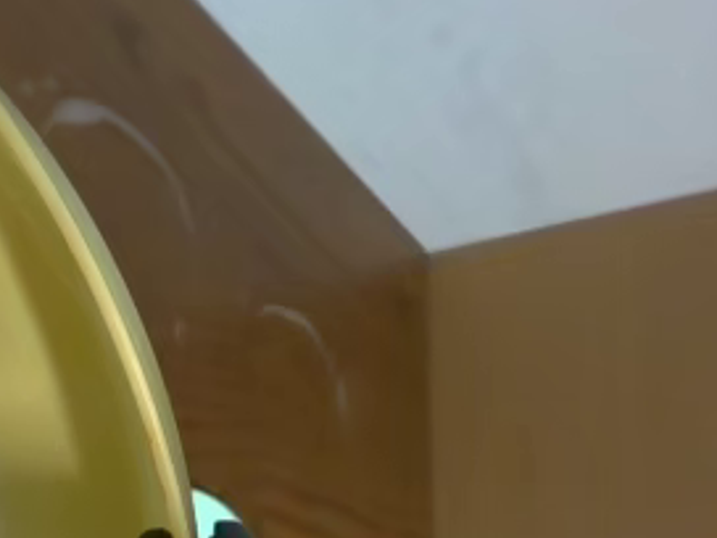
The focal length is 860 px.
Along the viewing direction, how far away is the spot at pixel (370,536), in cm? Around 67.7 cm
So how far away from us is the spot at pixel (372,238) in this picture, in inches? Around 31.8 in
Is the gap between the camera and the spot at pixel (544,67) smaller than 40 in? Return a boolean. True
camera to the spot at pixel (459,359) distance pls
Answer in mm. Around 860 mm
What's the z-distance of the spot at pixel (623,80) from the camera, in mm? Around 711 mm
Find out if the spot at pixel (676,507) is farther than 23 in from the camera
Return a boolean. True
